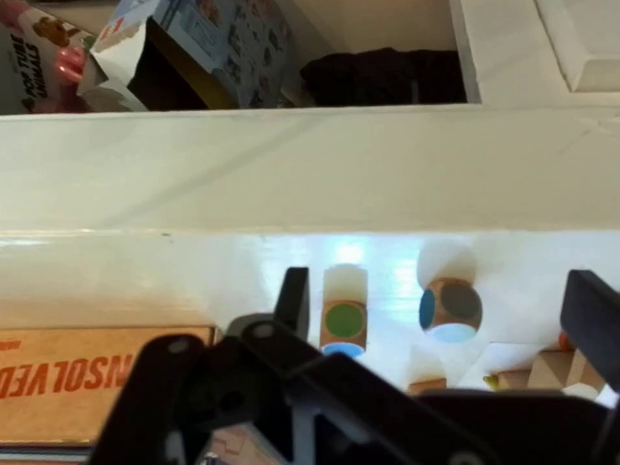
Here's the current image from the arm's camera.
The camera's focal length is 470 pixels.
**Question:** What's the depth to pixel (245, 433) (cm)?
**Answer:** Close to 27.1 centimetres.

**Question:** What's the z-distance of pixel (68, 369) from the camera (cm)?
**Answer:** Estimated at 23.0 centimetres.

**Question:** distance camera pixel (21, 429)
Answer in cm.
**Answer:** About 21.7 centimetres from the camera.

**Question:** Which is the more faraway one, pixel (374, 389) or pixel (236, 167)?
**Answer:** Pixel (236, 167) is more distant.

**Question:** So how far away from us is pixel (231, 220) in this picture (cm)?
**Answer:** The camera is 17.2 centimetres from pixel (231, 220).

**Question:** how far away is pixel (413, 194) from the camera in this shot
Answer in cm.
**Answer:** Depth: 17.0 centimetres.

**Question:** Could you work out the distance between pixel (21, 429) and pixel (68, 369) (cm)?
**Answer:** I'd say 2.9 centimetres.

